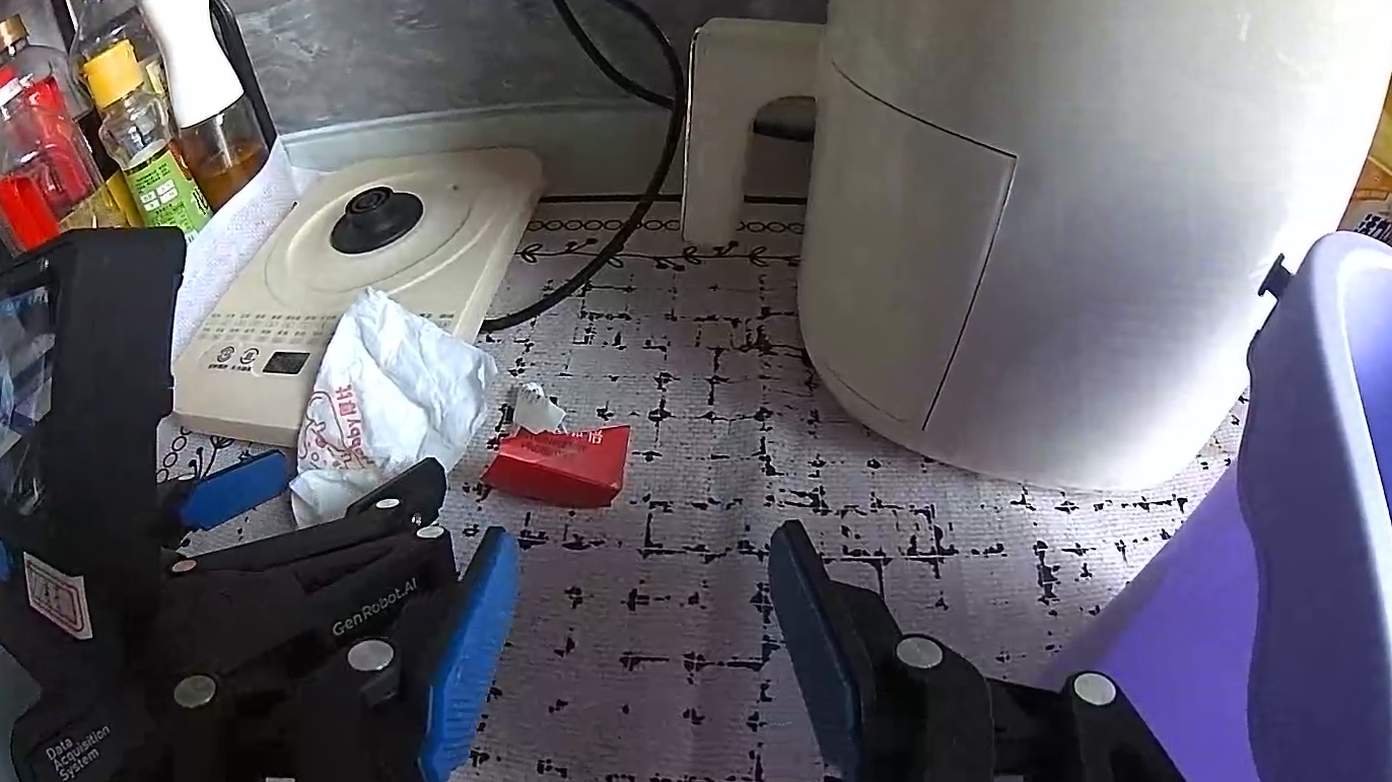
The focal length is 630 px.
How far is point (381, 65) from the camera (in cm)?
34.9
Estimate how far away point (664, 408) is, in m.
0.259
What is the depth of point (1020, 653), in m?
0.172
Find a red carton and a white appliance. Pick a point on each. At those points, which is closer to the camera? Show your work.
Red carton: pixel (554, 469), depth ≈ 20.9 cm
White appliance: pixel (1096, 70), depth ≈ 10.2 cm
Comparison: 10.2 < 20.9
Closer to the camera: white appliance
